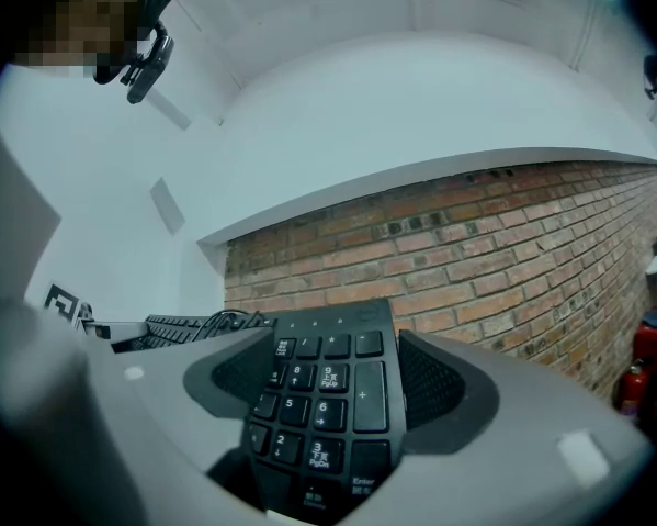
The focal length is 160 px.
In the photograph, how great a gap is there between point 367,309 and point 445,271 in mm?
419

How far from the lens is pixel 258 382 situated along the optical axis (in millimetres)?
75

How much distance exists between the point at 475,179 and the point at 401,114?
32.5 centimetres

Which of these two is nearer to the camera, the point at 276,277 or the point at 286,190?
the point at 286,190

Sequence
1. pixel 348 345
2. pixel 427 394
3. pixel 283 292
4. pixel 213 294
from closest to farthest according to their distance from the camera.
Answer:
pixel 427 394 < pixel 348 345 < pixel 283 292 < pixel 213 294

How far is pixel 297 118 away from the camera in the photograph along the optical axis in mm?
512

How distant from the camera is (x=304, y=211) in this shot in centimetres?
52.1

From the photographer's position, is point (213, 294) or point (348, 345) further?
point (213, 294)

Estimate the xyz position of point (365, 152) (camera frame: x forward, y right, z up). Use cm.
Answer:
(39.5, 10.1, 30.3)

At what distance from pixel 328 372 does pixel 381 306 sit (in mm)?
51

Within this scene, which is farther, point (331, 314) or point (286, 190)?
point (286, 190)

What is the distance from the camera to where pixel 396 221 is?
477 mm

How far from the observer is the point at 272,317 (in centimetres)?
11.9

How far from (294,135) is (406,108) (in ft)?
1.300

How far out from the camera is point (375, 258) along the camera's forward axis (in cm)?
47.9

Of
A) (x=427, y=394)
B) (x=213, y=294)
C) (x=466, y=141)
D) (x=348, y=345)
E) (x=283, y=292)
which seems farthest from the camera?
(x=213, y=294)

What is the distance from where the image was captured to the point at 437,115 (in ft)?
1.130

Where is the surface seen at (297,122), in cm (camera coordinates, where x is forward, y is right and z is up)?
(50.4, -12.1, 52.6)

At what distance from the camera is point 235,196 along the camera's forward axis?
0.530 meters

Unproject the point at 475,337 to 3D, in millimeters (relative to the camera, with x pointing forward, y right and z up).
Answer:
(335, 385, -205)

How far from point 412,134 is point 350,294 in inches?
19.61

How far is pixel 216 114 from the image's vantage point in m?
0.760

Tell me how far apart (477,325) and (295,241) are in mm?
621
